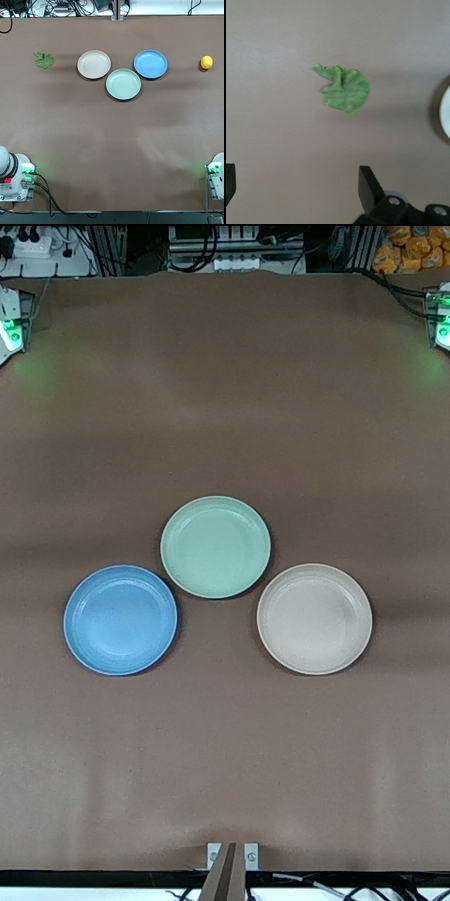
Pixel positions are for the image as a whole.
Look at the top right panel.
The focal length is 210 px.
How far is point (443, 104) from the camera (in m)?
0.48
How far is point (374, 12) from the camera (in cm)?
47.6
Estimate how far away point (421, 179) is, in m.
0.52
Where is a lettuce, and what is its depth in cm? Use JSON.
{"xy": [344, 88], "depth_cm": 50.0}
